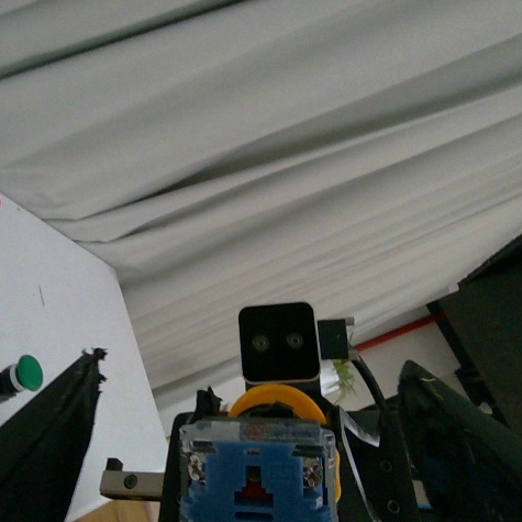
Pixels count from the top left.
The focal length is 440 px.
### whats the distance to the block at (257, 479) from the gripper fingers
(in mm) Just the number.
27

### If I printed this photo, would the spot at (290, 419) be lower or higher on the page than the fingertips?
lower

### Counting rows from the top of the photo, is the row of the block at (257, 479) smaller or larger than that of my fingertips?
larger

